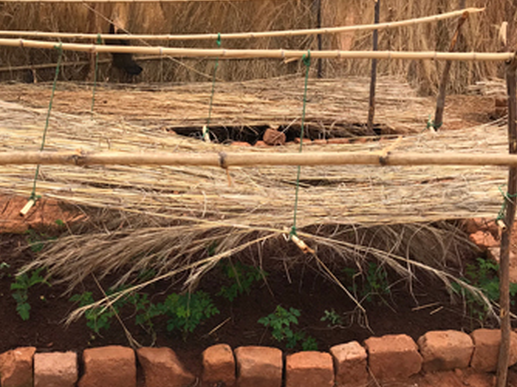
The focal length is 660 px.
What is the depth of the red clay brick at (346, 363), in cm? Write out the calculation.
Edges: (349, 341), (349, 385)
Physical size ≈ 17.5 cm
Size in the image = 385 - 341 = 44 px
Depth = focal length * physical size / size in the image = 660 * 17.5 / 44 = 262.5 cm
